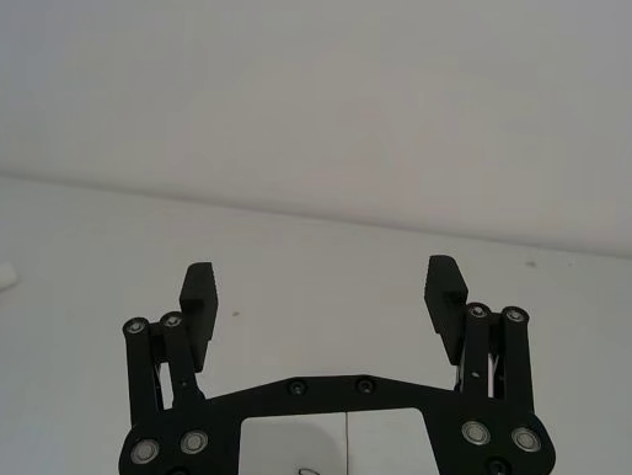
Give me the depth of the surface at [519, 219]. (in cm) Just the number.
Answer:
49.1
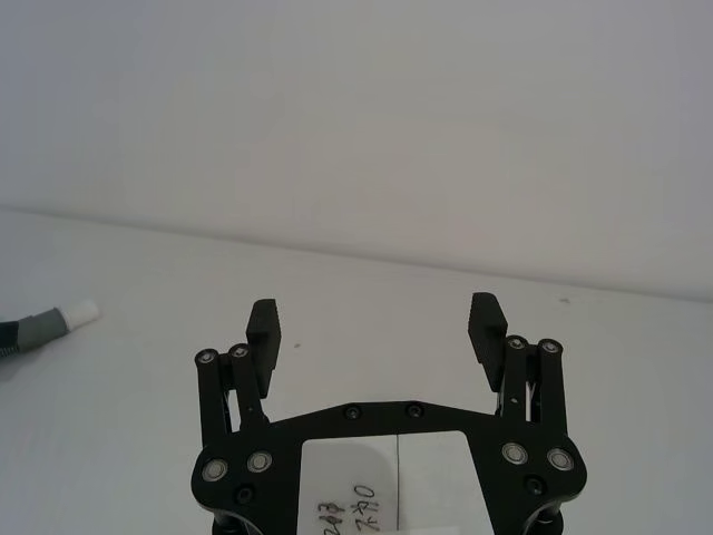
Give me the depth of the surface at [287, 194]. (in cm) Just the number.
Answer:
51.8
